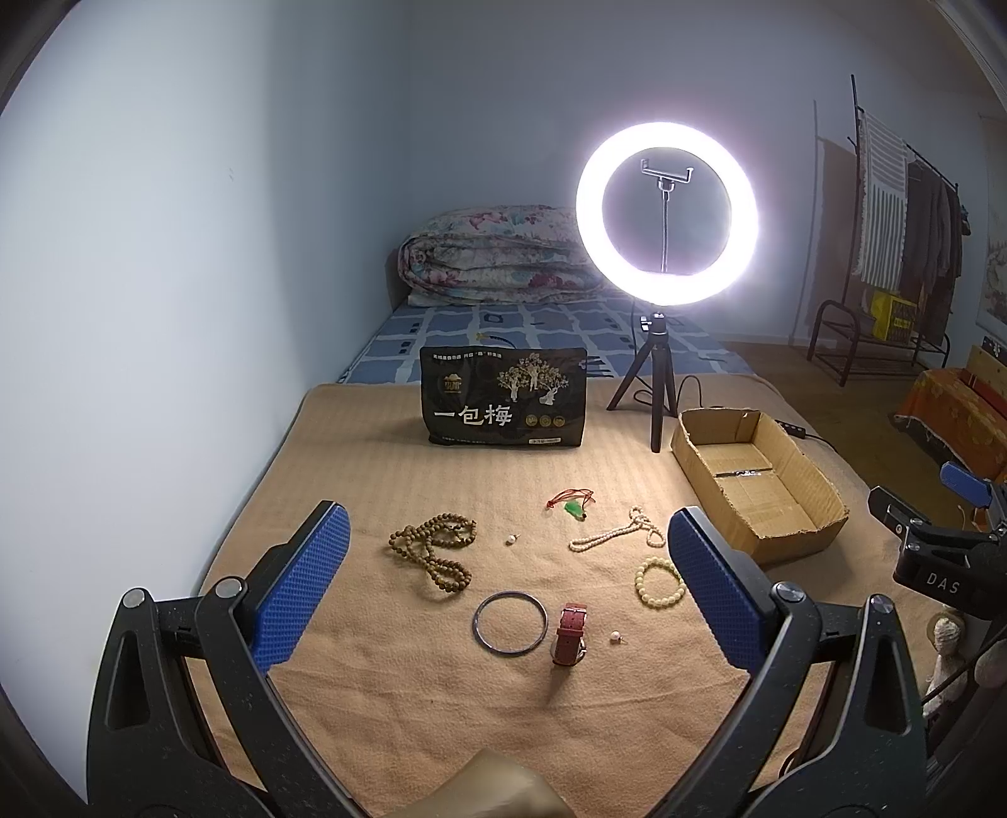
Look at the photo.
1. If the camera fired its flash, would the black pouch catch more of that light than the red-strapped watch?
no
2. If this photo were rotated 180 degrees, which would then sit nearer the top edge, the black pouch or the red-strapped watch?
the red-strapped watch
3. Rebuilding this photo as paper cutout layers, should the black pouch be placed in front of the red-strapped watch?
no
